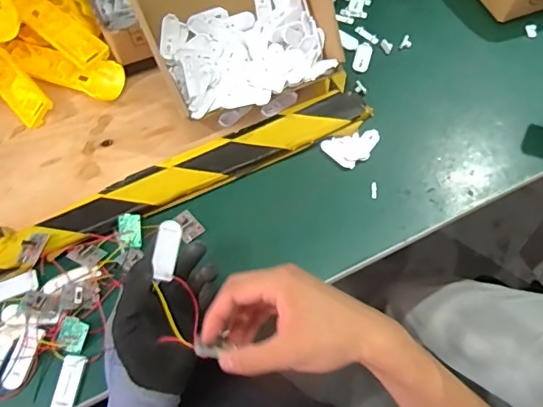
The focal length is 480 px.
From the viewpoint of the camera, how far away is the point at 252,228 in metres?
0.550

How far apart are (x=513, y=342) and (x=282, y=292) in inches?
18.15

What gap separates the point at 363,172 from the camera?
577mm

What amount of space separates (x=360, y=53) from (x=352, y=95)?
8.1cm

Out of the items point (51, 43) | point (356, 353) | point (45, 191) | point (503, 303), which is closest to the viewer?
point (356, 353)

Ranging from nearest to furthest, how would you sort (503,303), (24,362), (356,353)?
1. (356,353)
2. (24,362)
3. (503,303)

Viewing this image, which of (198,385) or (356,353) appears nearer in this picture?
(356,353)

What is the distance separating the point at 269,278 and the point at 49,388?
266 mm

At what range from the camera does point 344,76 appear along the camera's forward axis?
617 millimetres

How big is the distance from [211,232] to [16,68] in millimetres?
318

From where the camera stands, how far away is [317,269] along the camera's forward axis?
0.530m

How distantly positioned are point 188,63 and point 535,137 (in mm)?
443

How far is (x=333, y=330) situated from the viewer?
35.8 centimetres

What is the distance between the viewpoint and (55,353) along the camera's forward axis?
495 mm

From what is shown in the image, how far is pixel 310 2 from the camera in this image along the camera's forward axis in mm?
588

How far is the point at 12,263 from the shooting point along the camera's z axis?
52.8 centimetres

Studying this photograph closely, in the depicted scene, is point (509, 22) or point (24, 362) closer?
point (24, 362)

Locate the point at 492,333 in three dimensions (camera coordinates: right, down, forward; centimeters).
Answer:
(32.0, 18.8, 67.6)

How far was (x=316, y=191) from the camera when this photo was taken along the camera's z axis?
567mm

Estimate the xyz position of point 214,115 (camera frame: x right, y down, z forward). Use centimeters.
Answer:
(-6.7, -10.6, 59.0)

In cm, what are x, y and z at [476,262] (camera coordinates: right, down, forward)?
(54.7, 15.7, 125.2)

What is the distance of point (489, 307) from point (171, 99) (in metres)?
0.540

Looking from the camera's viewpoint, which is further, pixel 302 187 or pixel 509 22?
pixel 509 22
